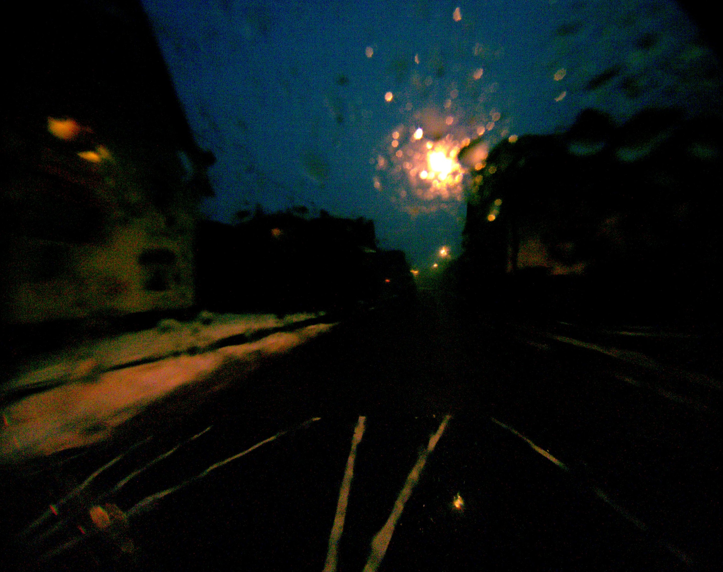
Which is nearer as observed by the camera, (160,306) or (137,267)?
(137,267)

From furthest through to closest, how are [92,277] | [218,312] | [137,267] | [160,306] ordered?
[218,312] → [160,306] → [137,267] → [92,277]

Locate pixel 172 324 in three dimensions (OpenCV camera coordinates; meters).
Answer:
(-6.87, 1.30, 9.16)

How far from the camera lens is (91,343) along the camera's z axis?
6156mm

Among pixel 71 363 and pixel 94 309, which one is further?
pixel 94 309

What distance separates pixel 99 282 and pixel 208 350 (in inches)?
131

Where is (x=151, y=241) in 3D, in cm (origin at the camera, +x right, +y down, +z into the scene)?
(-674, -151, 810)

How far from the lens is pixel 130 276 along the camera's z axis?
734 cm

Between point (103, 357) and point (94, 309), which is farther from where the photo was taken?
point (94, 309)

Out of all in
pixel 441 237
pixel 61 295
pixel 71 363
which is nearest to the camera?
pixel 441 237

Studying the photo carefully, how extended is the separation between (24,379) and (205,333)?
11.2 feet

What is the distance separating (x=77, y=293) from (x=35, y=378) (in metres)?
2.56

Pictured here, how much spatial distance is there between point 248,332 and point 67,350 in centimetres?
377

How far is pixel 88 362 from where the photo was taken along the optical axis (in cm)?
483

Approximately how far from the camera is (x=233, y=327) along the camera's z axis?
339 inches

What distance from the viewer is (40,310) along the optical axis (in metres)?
5.17

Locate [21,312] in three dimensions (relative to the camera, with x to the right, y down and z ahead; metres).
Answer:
(-6.55, 0.46, 4.88)

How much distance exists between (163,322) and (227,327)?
89.6 inches

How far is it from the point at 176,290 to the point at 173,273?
65 centimetres

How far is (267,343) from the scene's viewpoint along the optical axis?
21.4 ft

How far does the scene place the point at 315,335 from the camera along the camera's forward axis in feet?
28.2

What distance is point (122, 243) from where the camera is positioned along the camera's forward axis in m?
7.05

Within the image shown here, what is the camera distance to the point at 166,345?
19.5ft
